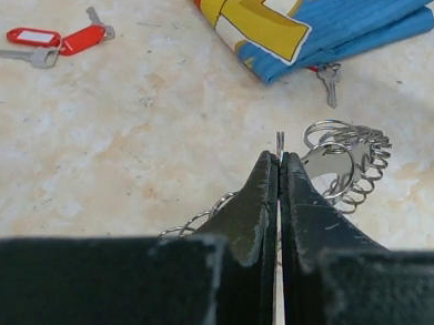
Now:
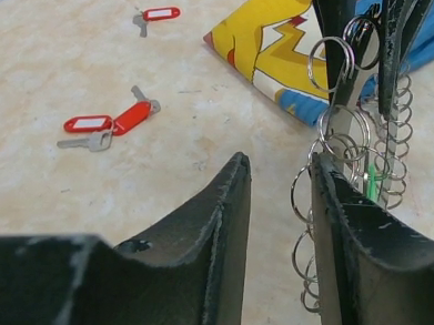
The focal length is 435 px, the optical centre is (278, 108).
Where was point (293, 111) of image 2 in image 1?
[250, 64]
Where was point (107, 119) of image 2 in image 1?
[55, 36]
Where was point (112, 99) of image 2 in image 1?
[64, 16]
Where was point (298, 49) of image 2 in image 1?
[267, 3]
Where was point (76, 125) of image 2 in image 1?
[20, 36]
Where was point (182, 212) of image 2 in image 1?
on the gripper
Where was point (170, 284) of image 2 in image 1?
on the gripper
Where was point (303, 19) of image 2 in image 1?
out of view
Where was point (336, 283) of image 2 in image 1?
on the gripper
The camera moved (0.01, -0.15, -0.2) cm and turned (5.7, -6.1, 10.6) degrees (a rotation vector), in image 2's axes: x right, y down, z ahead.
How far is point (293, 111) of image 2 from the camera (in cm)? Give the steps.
In image 1: (250, 64)
Lens distortion: small
With the camera's turn undone = (250, 64) rotated by (-5.7, 6.1, -10.6) degrees = (293, 109)
Parallax in y = 109 − 111 = -2 px, too small to triangulate
Depth by eye ≈ 40.5 cm
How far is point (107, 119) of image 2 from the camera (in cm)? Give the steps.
In image 1: (55, 36)
Lens distortion: small
With the camera's turn undone = (55, 36) rotated by (-5.7, 6.1, -10.6) degrees = (107, 118)
Parallax in y = 118 − 119 = -1 px, too small to triangulate
Depth by eye ≈ 42.7 cm
